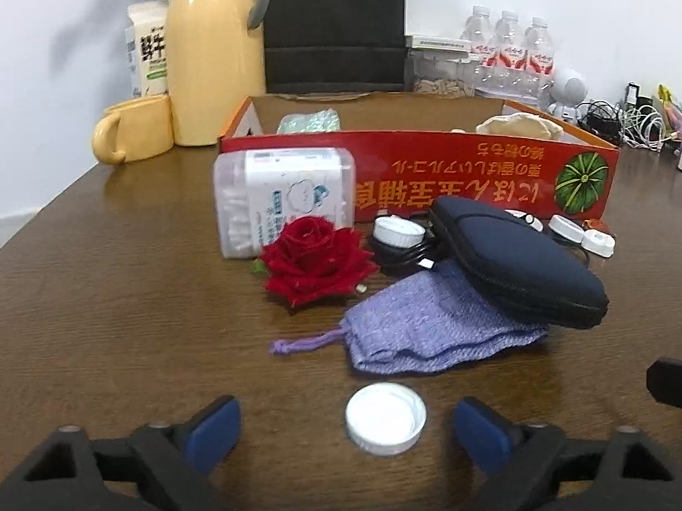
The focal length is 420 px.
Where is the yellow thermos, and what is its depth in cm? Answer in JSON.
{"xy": [217, 39], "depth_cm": 43.2}
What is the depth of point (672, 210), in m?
0.386
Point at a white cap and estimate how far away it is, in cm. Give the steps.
Position in the image: (385, 426)
Endpoints: (346, 406), (422, 431)
Size in the image = √((422 - 346)² + (431 - 406)²) = 80 px
Actual size ≈ 3.0 cm
Distance from the camera = focal length · actual size / size in the image = 420 · 3.0 / 80 = 15.8 cm
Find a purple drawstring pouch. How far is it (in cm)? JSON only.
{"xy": [431, 324], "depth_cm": 18.3}
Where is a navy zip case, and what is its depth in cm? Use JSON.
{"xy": [514, 263], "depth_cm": 16.6}
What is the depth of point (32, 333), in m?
0.200
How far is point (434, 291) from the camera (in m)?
0.206
